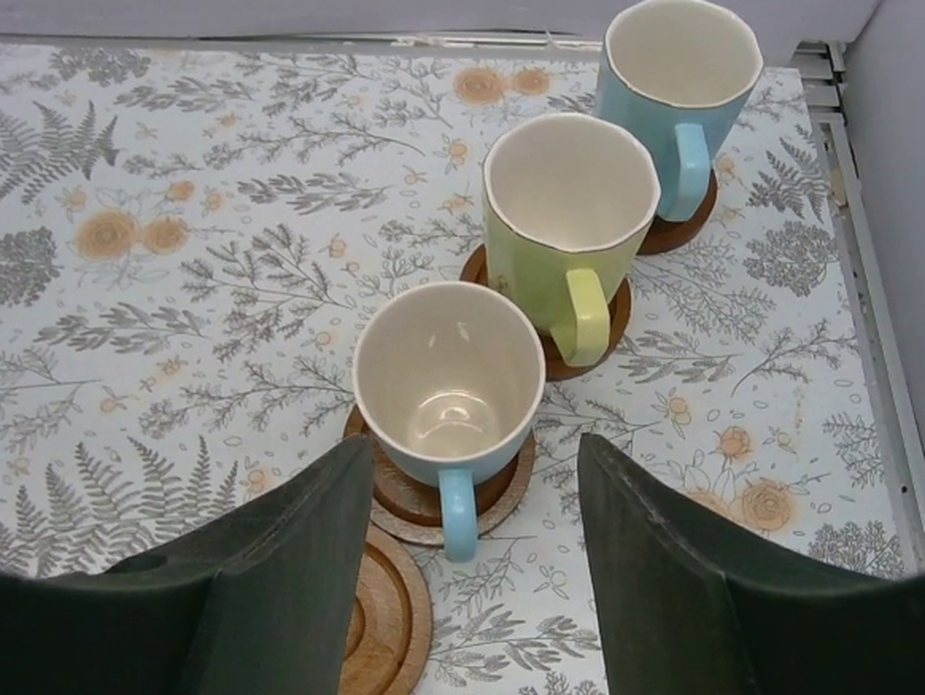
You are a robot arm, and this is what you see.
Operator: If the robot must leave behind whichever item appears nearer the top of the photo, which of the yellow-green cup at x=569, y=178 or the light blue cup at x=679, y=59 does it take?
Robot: the yellow-green cup
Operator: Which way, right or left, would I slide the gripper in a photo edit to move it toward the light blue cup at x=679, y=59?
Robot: right
